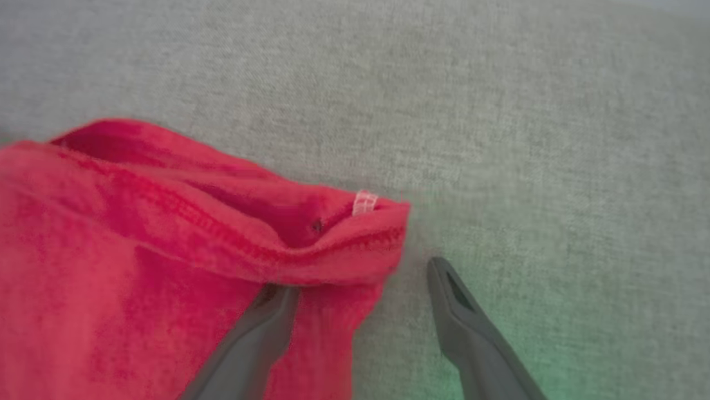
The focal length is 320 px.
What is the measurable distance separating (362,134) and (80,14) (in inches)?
5.08

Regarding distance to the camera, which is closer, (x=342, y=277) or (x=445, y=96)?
(x=342, y=277)

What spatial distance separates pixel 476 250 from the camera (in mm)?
95

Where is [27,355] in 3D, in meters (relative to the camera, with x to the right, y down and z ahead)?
(-0.093, 0.044, 0.086)

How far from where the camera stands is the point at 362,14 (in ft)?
0.408

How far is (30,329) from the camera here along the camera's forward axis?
0.088 meters

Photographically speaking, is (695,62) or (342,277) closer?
(342,277)

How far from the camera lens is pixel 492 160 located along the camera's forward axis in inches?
4.05

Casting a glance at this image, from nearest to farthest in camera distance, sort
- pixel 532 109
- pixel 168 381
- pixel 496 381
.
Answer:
pixel 496 381, pixel 168 381, pixel 532 109

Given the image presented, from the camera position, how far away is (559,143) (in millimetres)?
104

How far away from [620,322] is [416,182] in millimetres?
72

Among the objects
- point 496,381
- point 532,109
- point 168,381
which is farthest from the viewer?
point 532,109

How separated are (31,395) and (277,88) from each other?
0.116m

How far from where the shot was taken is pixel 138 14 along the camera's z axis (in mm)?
128

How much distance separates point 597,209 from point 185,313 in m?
0.127

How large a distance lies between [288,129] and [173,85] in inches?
1.83

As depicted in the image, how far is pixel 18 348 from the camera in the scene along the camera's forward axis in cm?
8.6

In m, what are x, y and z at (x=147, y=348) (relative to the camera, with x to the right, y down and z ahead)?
(-0.057, 0.041, 0.086)

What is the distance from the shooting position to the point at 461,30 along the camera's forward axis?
4.74 inches

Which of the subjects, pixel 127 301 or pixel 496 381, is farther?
pixel 127 301

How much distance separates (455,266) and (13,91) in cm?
17.2

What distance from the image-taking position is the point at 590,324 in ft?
0.292

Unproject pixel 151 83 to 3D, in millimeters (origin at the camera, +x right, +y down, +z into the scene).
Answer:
(-73, -42, 116)
